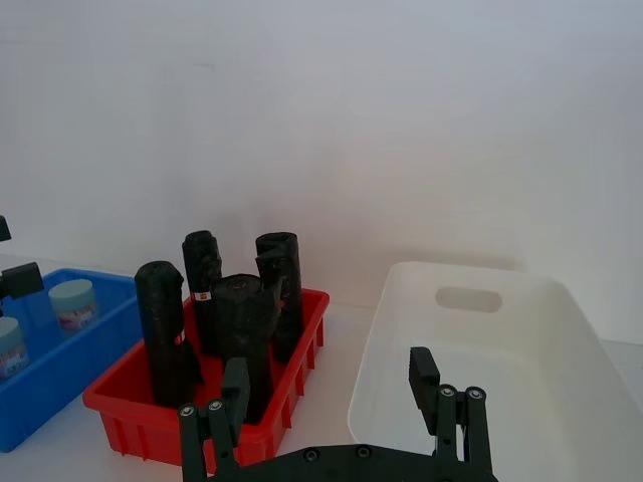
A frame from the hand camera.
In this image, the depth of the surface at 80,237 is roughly 725 mm.
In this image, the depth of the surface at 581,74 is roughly 429 mm.
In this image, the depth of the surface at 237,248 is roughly 641 mm.
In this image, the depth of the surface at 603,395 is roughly 320 mm.
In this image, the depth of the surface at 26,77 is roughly 624 mm.
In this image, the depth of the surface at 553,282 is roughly 443 mm.
